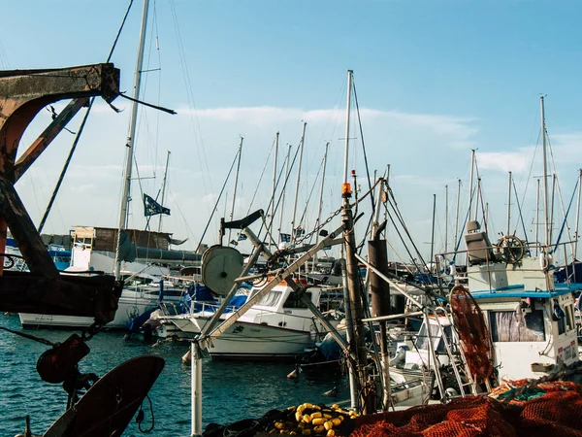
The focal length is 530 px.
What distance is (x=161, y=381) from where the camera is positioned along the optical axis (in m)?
22.4

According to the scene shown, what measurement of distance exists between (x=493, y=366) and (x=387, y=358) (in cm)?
309

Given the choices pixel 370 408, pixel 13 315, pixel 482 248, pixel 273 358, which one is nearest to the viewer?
pixel 370 408

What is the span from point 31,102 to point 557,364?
12.4 metres

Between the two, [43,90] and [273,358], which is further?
[273,358]

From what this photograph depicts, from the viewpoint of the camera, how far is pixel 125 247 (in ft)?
97.8

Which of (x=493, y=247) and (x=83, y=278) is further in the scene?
(x=493, y=247)

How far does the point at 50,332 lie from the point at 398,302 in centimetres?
2321

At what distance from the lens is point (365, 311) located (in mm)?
9945

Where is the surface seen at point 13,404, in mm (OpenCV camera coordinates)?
(-9274, 6199, 17797)

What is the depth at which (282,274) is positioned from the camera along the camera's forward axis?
29.5 ft

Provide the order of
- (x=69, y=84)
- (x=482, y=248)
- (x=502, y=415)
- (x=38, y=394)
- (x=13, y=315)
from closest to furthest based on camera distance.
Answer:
1. (x=69, y=84)
2. (x=502, y=415)
3. (x=482, y=248)
4. (x=38, y=394)
5. (x=13, y=315)

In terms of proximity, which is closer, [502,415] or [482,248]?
[502,415]

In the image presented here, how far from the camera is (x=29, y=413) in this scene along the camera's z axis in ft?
55.8

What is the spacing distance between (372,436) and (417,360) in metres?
12.3

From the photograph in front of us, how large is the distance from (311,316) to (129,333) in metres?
12.6

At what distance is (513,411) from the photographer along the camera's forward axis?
6.62 meters

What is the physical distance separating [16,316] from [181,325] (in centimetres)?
2212

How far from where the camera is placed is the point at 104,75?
4.57 m

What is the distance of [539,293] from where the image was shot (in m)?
12.7

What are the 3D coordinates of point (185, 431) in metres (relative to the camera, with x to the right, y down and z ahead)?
(-3.17, 6.42, 16.08)

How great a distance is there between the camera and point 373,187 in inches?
395

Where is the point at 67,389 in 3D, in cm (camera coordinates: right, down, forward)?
(-239, 183, 571)
